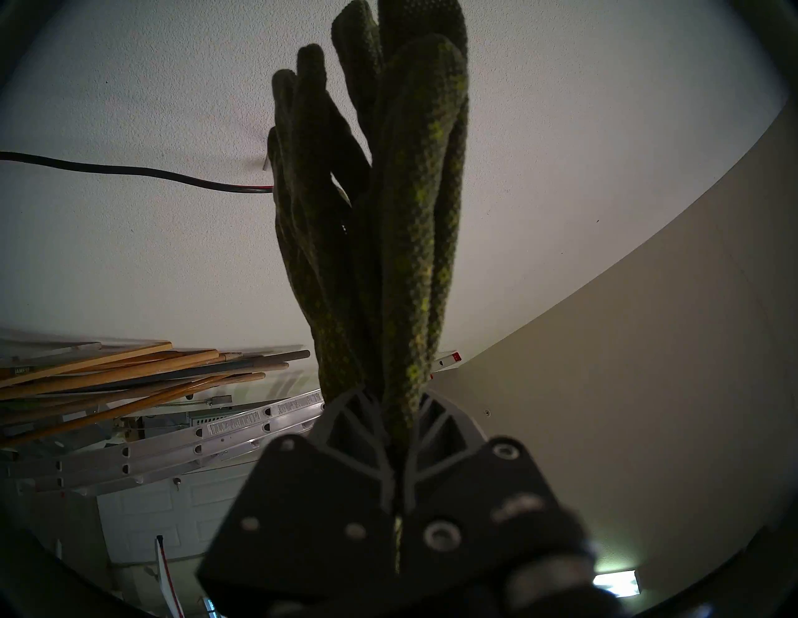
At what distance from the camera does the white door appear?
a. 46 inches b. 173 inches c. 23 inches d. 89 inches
d
